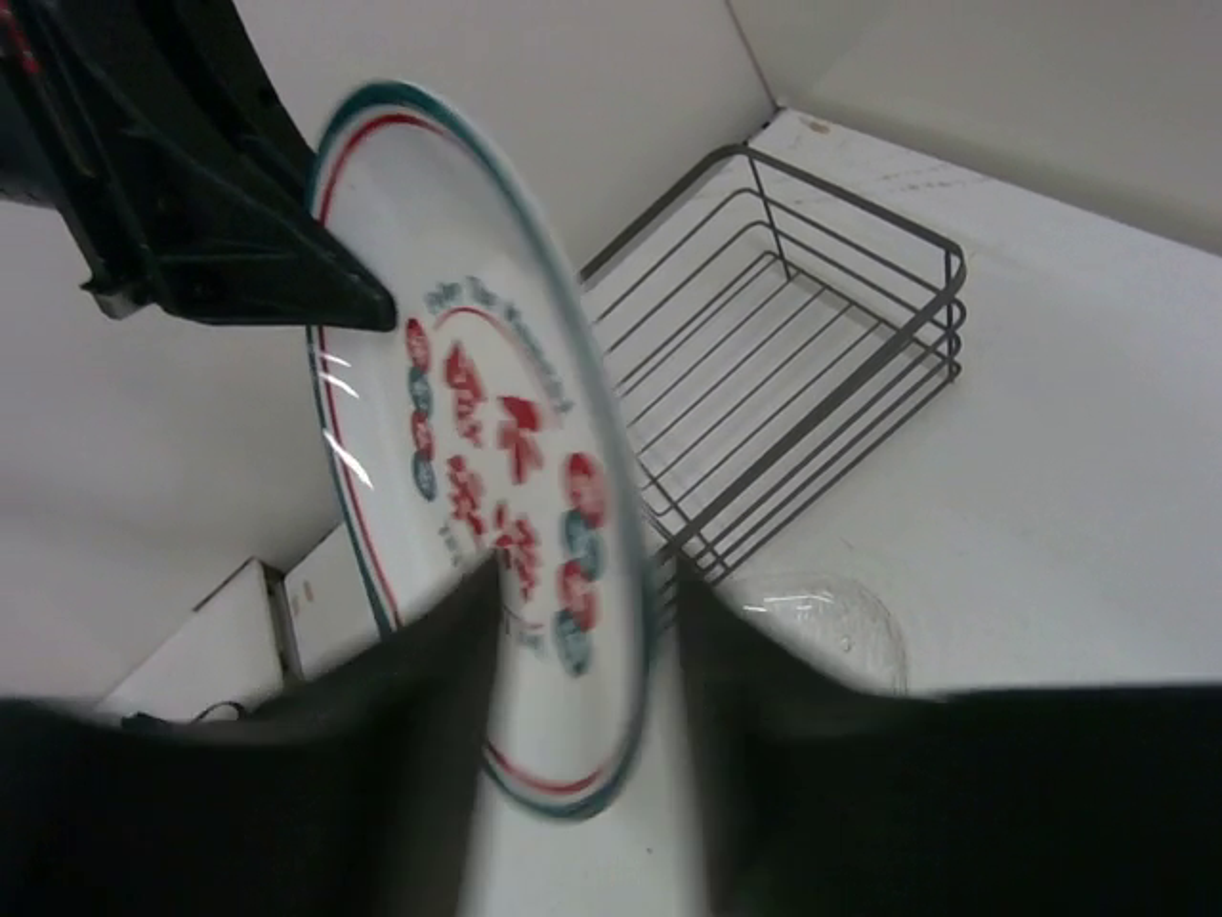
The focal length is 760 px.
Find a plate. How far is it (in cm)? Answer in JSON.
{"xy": [472, 430], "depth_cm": 22.8}
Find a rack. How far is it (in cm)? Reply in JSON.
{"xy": [787, 333], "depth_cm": 57.8}
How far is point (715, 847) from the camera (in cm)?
8.5
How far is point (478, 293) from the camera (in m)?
0.202
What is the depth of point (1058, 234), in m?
0.499
